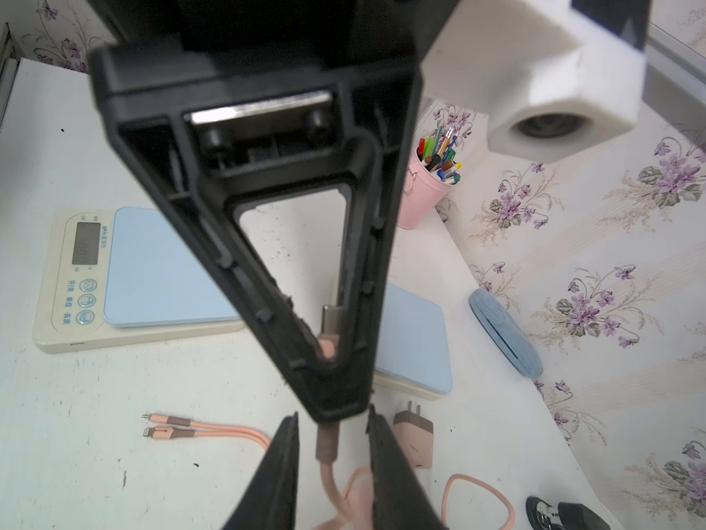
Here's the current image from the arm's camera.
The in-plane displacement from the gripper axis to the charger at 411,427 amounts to 8.9 cm right and 21.4 cm down.
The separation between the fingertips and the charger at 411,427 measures 28.1 cm.
